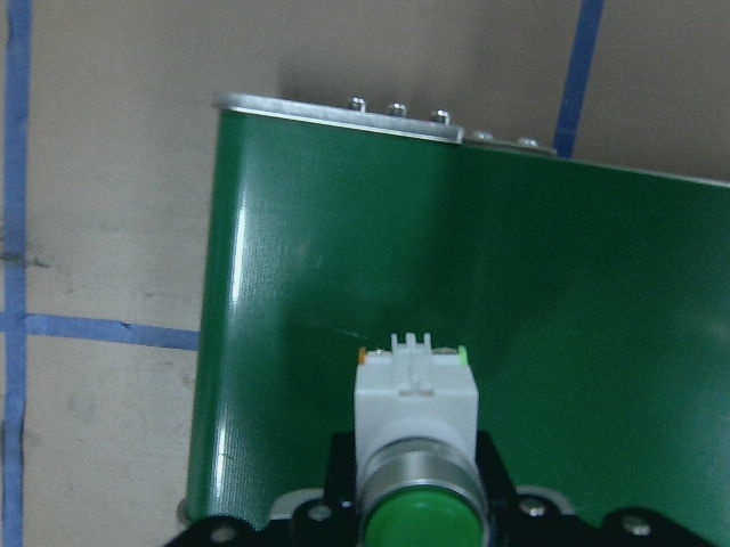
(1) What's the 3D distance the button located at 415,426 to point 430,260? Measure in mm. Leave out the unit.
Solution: 72
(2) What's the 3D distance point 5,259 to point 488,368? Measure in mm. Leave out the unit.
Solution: 221
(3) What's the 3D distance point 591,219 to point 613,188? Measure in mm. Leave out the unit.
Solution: 13
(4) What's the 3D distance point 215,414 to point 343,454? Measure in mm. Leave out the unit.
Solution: 69
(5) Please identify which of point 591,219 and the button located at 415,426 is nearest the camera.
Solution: button located at 415,426
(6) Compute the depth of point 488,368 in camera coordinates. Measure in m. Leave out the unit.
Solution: 0.192
